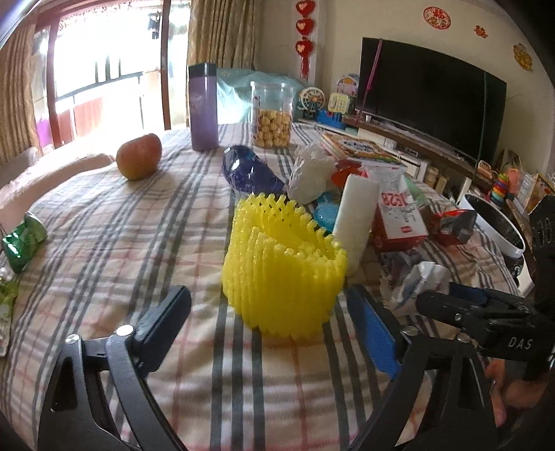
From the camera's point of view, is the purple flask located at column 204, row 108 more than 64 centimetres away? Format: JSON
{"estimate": false}
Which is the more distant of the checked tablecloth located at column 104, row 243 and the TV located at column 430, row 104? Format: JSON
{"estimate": "TV"}
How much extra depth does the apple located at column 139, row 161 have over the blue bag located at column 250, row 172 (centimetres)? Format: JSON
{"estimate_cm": 8.1}
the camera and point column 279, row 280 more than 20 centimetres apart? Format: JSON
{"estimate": false}
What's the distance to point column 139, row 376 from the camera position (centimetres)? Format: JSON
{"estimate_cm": 4.6}
